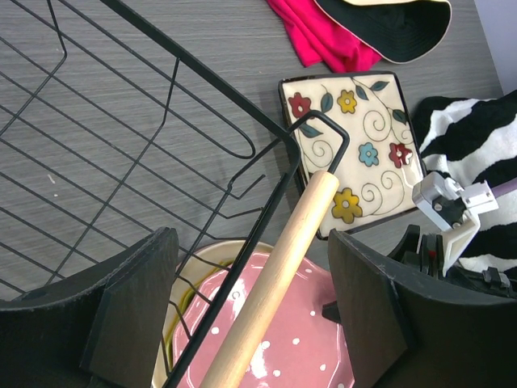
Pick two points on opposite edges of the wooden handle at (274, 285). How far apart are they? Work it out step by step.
True span ≈ 1.8 cm
Endpoints: (258, 277), (286, 291)
Span in the image = √((286 - 258)² + (291 - 277)²) = 31 px
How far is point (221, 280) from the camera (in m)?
0.311
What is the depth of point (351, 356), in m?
0.113
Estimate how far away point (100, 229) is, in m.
0.334
